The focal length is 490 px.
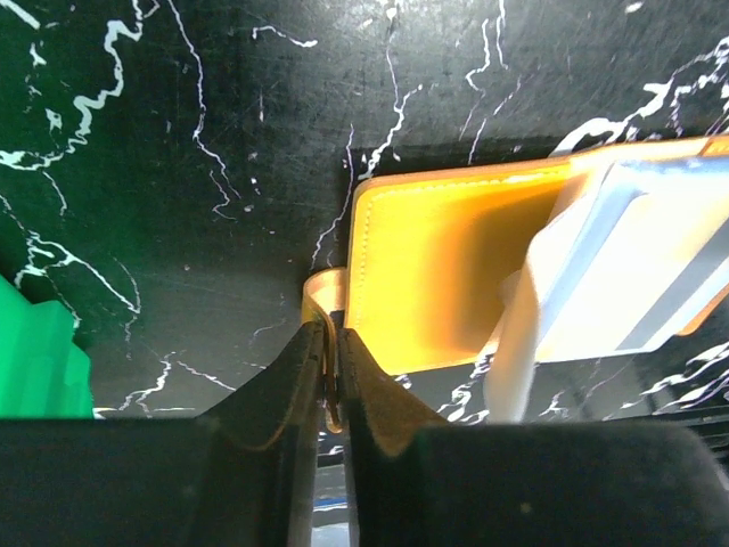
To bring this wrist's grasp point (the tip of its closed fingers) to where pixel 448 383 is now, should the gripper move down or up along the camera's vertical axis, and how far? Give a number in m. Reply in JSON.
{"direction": "down", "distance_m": 0.034}

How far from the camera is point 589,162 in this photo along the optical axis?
0.138 meters

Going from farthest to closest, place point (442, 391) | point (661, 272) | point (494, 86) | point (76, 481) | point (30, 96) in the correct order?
1. point (442, 391)
2. point (661, 272)
3. point (494, 86)
4. point (30, 96)
5. point (76, 481)

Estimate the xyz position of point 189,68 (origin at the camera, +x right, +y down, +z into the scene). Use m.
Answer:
(-0.036, -0.042, 0.100)

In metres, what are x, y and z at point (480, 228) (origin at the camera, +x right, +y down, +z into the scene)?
(0.034, -0.013, 0.147)

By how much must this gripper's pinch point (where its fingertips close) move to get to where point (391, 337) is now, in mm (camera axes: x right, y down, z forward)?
(21, 4, 33)

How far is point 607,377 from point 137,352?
0.236m

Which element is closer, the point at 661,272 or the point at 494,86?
the point at 494,86

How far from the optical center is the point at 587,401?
29.2 cm

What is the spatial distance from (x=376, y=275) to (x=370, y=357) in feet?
0.141

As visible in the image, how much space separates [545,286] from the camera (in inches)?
6.31

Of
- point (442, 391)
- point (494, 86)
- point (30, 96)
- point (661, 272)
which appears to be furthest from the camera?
point (442, 391)

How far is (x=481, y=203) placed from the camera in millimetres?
139

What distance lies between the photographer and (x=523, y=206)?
14.3 cm

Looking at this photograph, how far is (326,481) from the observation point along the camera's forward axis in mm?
325

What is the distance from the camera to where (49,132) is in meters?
0.103

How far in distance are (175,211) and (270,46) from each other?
0.166 ft

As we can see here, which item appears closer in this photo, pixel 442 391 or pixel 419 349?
pixel 419 349

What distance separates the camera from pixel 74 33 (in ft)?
0.295

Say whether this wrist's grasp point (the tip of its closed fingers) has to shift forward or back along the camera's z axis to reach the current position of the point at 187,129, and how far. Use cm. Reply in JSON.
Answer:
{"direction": "back", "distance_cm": 3.9}

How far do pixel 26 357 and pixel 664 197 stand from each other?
0.180m

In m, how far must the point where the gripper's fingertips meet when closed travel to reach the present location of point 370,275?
0.023

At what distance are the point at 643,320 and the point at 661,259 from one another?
1.54 inches

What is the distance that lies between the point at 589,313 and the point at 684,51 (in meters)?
0.093

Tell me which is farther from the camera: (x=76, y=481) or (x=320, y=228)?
(x=320, y=228)

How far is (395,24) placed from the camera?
10.2 centimetres

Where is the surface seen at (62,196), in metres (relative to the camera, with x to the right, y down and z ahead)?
(-0.074, -0.019, 0.116)
